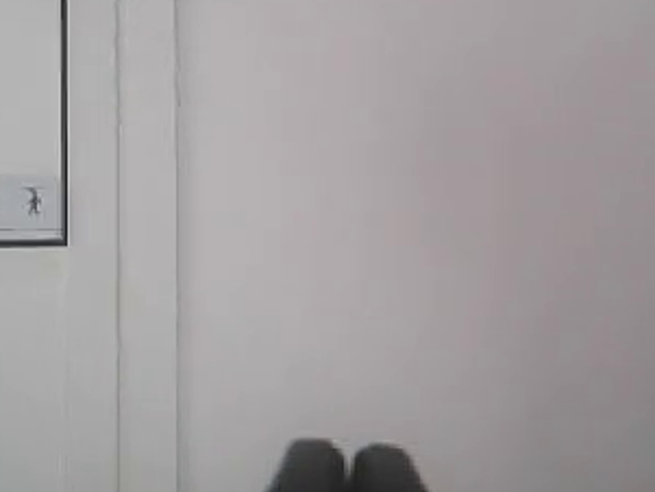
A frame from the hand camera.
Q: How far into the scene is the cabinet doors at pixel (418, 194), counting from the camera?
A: 117 centimeters.
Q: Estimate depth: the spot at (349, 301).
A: 117 centimeters.
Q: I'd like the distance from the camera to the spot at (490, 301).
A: 116 centimeters.
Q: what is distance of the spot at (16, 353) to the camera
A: 119 centimeters.
